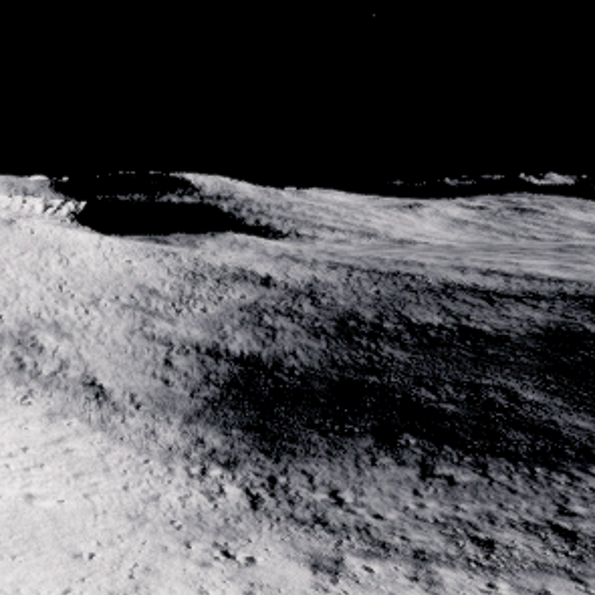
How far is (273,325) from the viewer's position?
230ft

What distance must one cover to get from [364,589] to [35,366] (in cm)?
4017

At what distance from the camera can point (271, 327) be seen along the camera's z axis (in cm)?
6957

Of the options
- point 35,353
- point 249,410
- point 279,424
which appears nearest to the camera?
point 279,424

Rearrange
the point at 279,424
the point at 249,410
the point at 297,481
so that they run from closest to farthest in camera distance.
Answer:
1. the point at 297,481
2. the point at 279,424
3. the point at 249,410

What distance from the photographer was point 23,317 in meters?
61.3

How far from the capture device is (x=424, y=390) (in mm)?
51494

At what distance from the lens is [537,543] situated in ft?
84.7

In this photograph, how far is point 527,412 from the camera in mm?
45103

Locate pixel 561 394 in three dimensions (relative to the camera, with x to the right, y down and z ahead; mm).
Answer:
(19540, 7398, 47744)

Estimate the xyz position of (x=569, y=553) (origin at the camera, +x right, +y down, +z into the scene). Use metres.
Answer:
(10.45, 9.96, 24.46)

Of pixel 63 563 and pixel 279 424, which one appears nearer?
pixel 63 563

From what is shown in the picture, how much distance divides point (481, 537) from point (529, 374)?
28373 millimetres

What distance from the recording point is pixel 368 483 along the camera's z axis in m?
35.6

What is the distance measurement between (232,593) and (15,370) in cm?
3775

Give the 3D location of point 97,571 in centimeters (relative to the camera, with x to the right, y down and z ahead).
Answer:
(-678, 936, 2133)

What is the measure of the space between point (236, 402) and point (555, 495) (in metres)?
27.4

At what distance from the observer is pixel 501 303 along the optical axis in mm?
78456

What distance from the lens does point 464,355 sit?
2325 inches

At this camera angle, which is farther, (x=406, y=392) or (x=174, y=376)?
(x=174, y=376)

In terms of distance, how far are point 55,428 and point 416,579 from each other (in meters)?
29.1

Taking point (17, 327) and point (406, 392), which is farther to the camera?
point (17, 327)

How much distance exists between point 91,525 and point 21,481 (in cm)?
607
